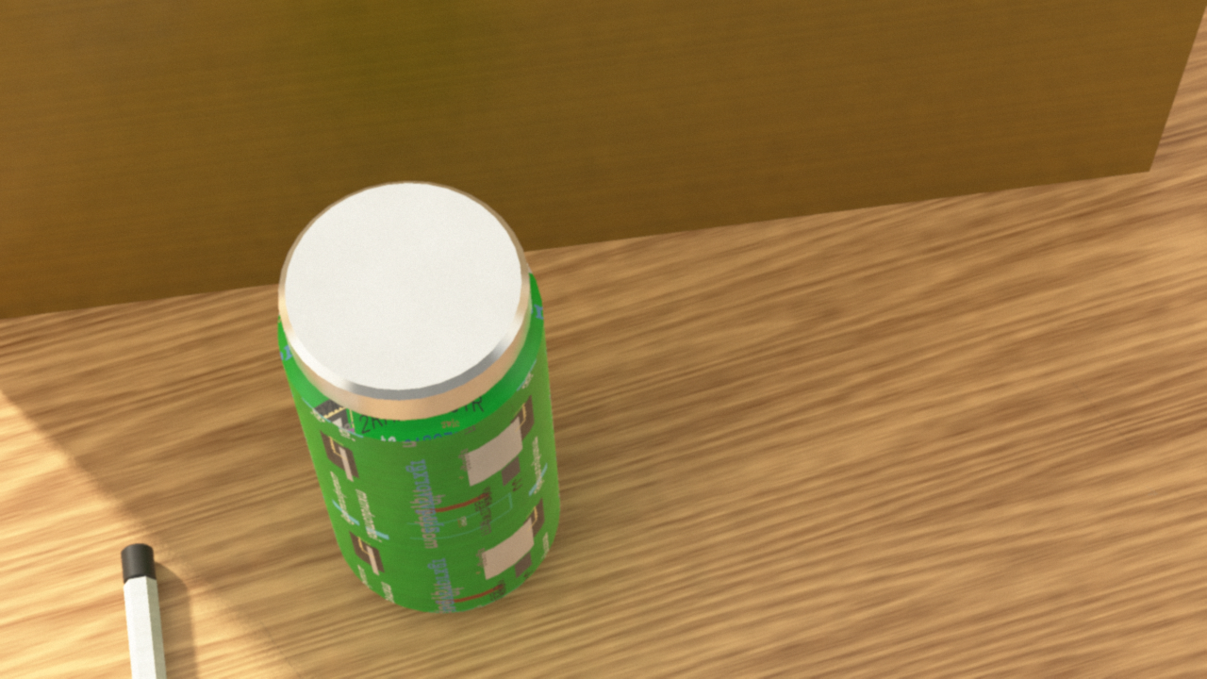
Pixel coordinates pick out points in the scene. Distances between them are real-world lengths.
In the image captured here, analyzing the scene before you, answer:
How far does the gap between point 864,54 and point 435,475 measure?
0.19 metres

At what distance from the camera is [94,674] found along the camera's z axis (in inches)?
27.73

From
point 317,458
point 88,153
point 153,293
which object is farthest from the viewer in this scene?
point 153,293

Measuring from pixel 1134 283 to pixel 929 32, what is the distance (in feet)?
0.41

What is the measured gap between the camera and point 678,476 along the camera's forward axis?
73.1 centimetres

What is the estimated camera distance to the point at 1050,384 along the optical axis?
29.26 inches

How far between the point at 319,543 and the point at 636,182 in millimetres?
150

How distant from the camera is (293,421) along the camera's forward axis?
74.3 cm

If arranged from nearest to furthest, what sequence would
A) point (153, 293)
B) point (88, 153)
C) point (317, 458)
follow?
1. point (317, 458)
2. point (88, 153)
3. point (153, 293)

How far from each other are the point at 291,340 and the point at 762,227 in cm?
22.4

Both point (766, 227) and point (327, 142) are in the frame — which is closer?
point (327, 142)

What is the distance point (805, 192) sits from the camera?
76.1 centimetres

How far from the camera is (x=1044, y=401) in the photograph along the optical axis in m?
0.74

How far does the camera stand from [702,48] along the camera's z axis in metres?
0.68

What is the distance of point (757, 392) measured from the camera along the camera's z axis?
2.441 feet

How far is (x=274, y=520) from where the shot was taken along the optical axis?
727mm

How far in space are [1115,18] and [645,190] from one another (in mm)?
154

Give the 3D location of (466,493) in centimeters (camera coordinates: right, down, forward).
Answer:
(-3.7, 4.1, 63.4)

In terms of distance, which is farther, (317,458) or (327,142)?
(327,142)

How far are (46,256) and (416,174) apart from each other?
119mm

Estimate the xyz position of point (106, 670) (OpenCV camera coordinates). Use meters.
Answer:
(-0.149, 0.099, 0.705)

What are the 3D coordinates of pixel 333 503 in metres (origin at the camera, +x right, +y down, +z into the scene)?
(-0.076, 0.046, 0.666)

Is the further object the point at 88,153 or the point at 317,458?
the point at 88,153
